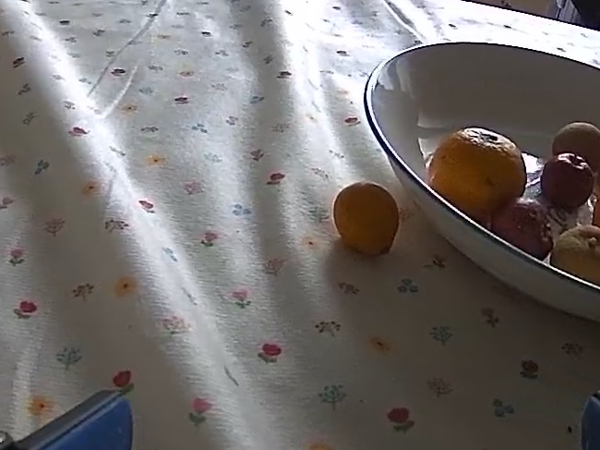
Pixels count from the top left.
**Looking at the picture, what's the actual width of the small orange at (365, 211)? Report lengths in inches. Tell me briefly.**
Just about 1.0 inches.

**Seen from the camera, which is farther off, the small orange at (365, 211) or the brown round fruit at (564, 173)? Tell me briefly.**
Probably the brown round fruit.

**Find the depth of the white bowl at (426, 93). Report lengths in inches. Answer in a sentence.**
The white bowl at (426, 93) sits about 12.8 inches away.

